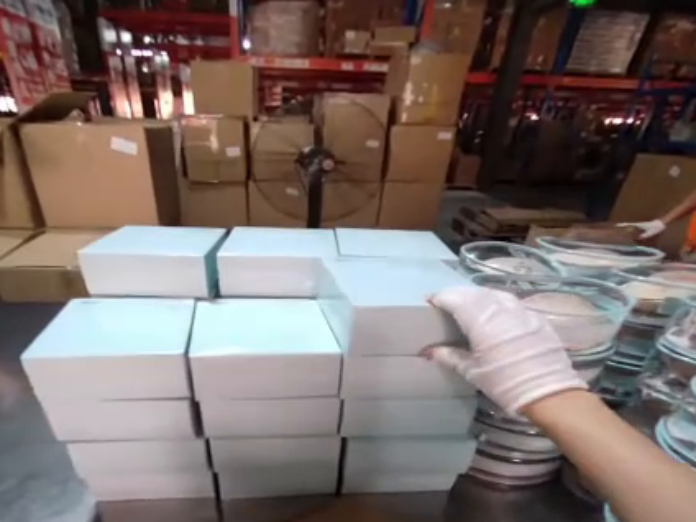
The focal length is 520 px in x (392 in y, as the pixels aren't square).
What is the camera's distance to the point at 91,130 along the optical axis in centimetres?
161.5

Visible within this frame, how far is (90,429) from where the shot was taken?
42.5cm

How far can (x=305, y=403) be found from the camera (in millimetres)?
444

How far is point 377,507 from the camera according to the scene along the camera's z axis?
1.654 ft

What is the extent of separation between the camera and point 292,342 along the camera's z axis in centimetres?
43.1

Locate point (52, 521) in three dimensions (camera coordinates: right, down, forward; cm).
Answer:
(-30.7, 34.9, 44.8)

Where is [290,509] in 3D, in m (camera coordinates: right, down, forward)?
(-0.060, 0.349, 0.492)

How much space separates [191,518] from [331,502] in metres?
0.160

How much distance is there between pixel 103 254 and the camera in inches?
20.26

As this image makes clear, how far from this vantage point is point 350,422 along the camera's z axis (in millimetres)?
460

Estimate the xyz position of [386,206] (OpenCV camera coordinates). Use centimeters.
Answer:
(17.9, -32.8, 275.2)

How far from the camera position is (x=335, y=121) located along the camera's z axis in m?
2.675

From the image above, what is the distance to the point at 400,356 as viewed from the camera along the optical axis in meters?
0.437
